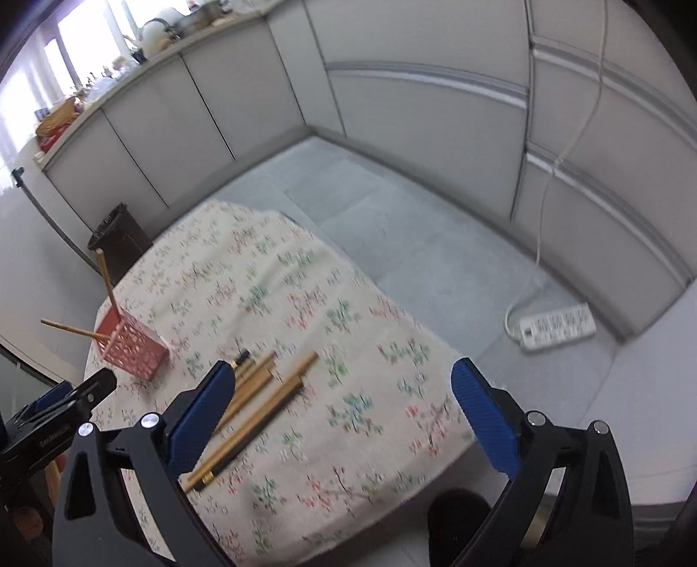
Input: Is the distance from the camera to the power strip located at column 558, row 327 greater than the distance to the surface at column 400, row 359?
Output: Yep
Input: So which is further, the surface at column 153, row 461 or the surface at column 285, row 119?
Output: The surface at column 285, row 119
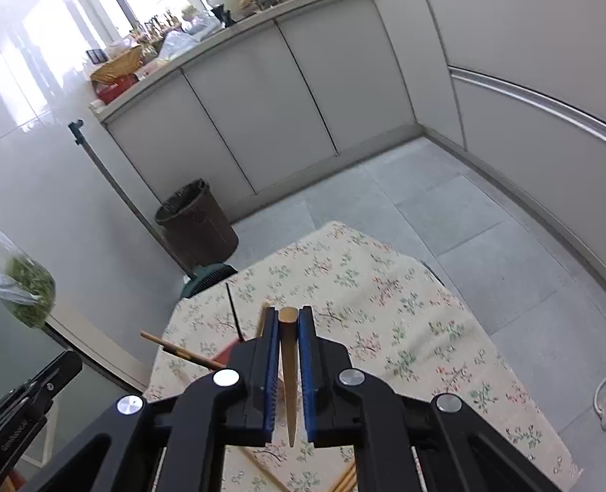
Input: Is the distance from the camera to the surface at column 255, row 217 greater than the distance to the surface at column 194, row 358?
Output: Yep
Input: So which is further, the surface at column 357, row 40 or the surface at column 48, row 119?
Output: The surface at column 357, row 40
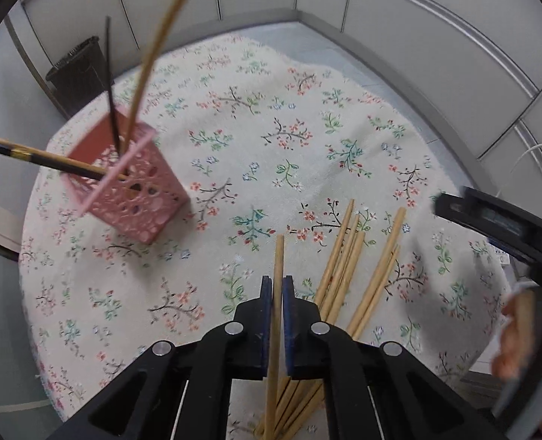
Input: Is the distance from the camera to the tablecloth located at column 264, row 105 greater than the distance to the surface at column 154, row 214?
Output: Yep
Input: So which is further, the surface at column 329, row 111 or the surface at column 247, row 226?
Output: The surface at column 329, row 111
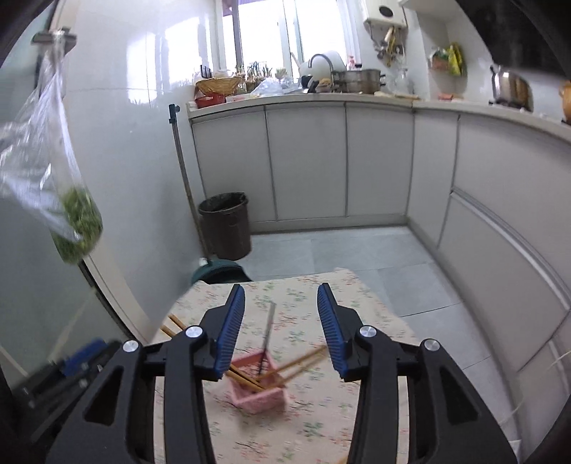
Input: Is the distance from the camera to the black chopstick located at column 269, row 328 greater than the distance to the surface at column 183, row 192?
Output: Nope
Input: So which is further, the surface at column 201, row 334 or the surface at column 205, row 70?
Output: The surface at column 205, row 70
